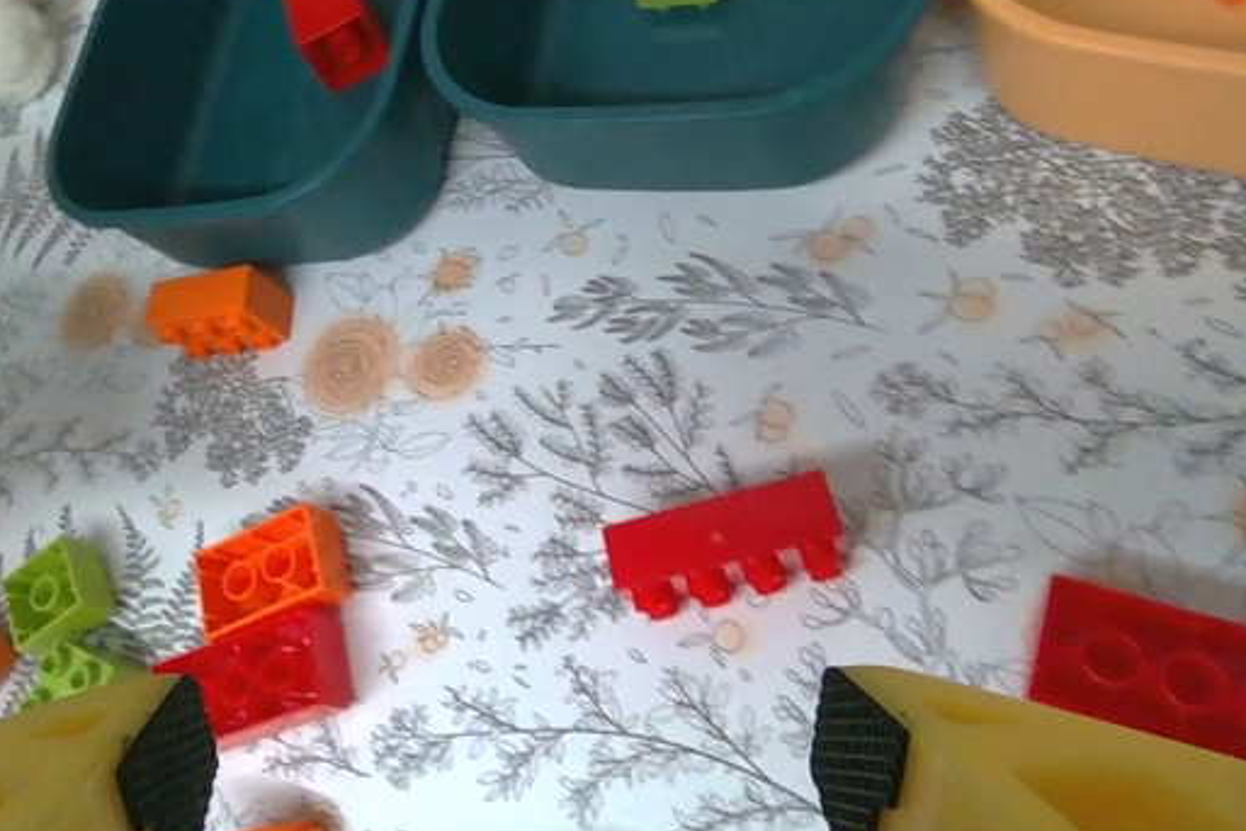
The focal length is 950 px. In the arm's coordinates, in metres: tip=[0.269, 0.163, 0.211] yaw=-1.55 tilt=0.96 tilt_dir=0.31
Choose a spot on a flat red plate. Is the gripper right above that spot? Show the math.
Flat red plate: pixel (1164, 674)
Going straight down, the gripper lands at: (789, 783)
Offset right in the image: about 0.091 m
Offset up in the image: about 0.019 m
Image right, in the arm's axes = (cos(yaw), sin(yaw)) = (cos(-1.55), sin(-1.55)) = (0.021, -1.000)
Image up, in the arm's axes = (-sin(yaw), cos(yaw)) = (1.000, 0.021)
Move = offset right * image right + offset up * image up = 0.091 * (0.021, -1.000) + 0.019 * (1.000, 0.021) = (0.021, -0.091) m
New position = tip + move = (0.269, 0.163) + (0.021, -0.091) = (0.290, 0.072) m
Length of the move = sqrt(0.021^2 + (-0.091)^2) = 0.093 m
Lined up (within 0.02 m)? 0.093 >= 0.02, so no
